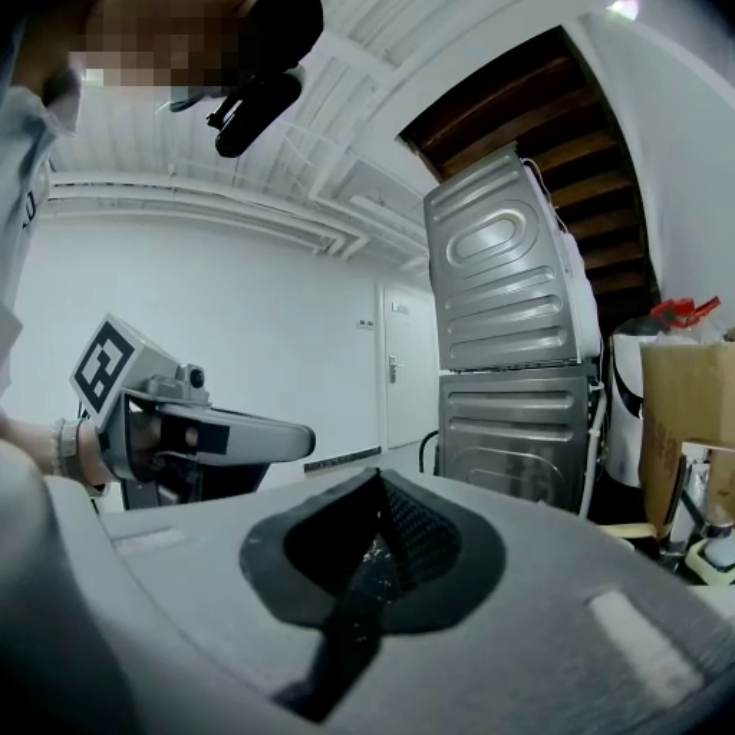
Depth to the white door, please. 2738 mm, roughly.
